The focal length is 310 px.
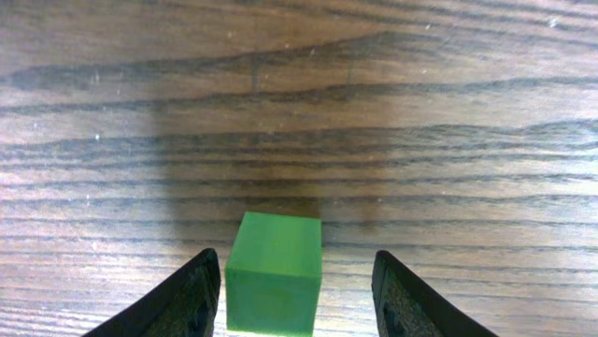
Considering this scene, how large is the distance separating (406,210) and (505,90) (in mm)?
44

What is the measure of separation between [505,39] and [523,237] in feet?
0.213

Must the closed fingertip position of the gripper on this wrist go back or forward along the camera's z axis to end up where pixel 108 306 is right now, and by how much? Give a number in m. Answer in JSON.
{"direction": "forward", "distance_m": 0.027}

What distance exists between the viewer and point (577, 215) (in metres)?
0.097

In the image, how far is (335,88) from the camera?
0.274 ft

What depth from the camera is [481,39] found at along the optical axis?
0.251 feet

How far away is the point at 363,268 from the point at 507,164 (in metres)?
0.057

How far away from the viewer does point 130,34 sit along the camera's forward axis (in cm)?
8.0

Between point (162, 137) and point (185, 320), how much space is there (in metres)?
0.052

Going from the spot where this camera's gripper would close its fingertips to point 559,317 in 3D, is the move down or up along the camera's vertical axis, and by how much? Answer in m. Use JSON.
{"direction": "down", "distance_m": 0.025}

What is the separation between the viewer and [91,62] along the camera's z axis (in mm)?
84

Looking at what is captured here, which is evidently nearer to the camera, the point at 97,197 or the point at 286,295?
the point at 286,295

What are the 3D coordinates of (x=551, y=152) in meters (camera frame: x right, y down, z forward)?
(0.074, -0.006, 0.088)

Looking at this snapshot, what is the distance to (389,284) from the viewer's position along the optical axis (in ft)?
0.259

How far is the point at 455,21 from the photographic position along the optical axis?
0.246 feet

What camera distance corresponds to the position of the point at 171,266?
0.115m

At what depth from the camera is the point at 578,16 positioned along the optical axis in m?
0.073

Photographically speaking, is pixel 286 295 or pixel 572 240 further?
pixel 572 240

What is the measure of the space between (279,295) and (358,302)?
0.168 ft

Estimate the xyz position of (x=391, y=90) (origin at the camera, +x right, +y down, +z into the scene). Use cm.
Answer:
(2.6, -2.2, 8.3)

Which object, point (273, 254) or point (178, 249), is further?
point (178, 249)

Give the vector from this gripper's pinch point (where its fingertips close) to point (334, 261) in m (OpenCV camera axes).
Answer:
(0.013, 0.002, 0.011)

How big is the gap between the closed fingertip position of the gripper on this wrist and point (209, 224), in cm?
3.4

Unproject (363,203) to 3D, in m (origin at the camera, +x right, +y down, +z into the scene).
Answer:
(0.021, 0.010, 0.099)

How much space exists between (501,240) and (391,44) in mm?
75
